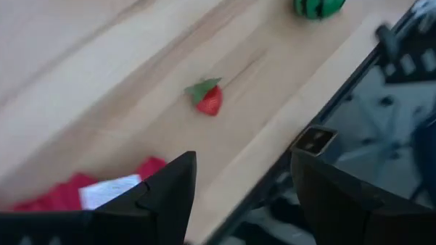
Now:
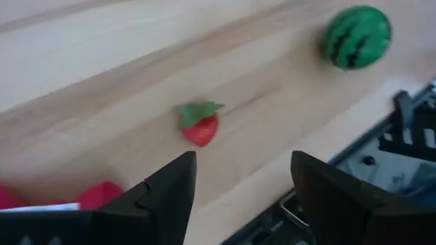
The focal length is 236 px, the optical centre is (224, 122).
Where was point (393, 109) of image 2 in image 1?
[377, 43]
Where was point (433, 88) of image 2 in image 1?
[414, 12]
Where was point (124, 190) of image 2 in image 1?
[166, 162]
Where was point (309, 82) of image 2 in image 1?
[291, 40]
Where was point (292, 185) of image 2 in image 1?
[300, 130]
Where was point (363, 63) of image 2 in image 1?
[330, 10]
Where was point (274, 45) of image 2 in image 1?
[252, 17]
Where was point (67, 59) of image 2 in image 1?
[98, 75]
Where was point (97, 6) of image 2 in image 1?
[107, 29]
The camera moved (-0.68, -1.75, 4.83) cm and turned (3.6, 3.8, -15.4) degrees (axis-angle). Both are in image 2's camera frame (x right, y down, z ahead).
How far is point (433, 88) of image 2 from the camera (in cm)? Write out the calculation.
Same point in image 1: (414, 12)
Lens distortion: small
Without the rotation = (414, 12) rotated by (-3.6, -3.8, 15.4) degrees = (405, 82)
Parallax in x = 405 - 433 = -28 px
Pixels from centre = 405 - 224 = 181 px
Depth = (focal length * move right - pixels from centre * move ahead) / parallax = (236 * (-0.68) - 181 * 4.83) / (-28) = (-160.48 - 874.23) / (-28) = -1034.71 / (-28) = 37.0 cm
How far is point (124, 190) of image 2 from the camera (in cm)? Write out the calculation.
Same point in image 1: (166, 162)
Lens distortion: small
Without the rotation = (166, 162) rotated by (-3.6, -3.8, 15.4) degrees = (138, 159)
Parallax in y = 159 - 190 = -31 px
Pixels from centre = 159 - 122 = 37 px
Depth = (focal length * move down - pixels from centre * move ahead) / parallax = (236 * (-1.75) - 37 * 4.83) / (-31) = (-413 - 178.71) / (-31) = -591.71 / (-31) = 19.1 cm
